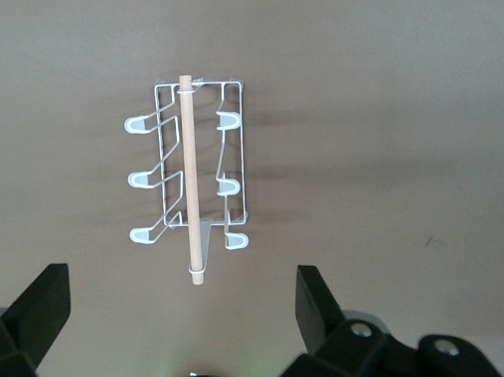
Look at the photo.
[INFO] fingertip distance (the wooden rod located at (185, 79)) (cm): 28.8
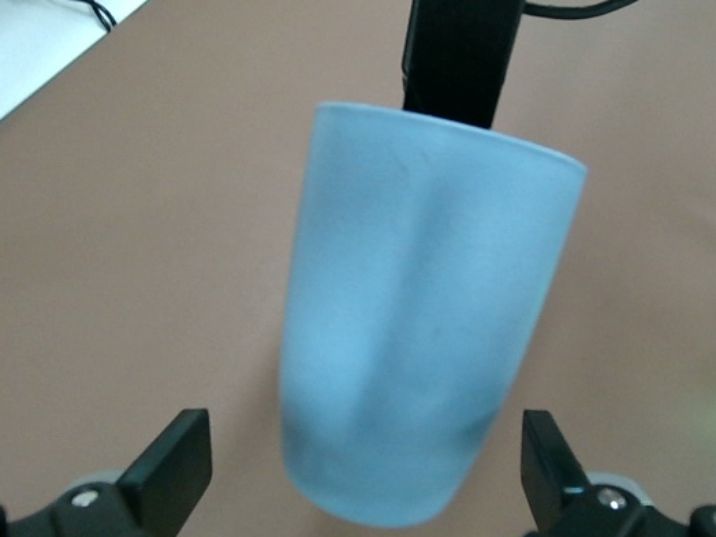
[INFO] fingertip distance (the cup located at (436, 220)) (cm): 7.4
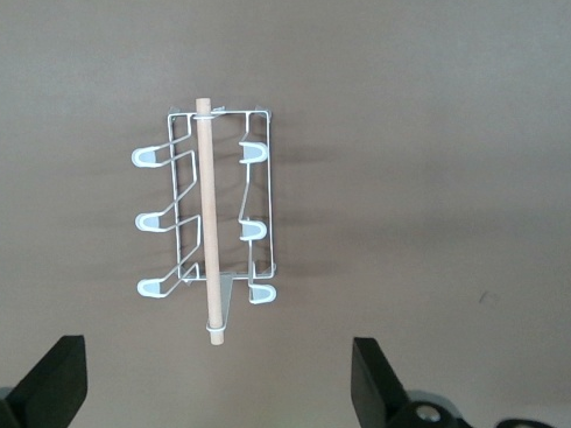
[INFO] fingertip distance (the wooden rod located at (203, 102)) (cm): 29.9
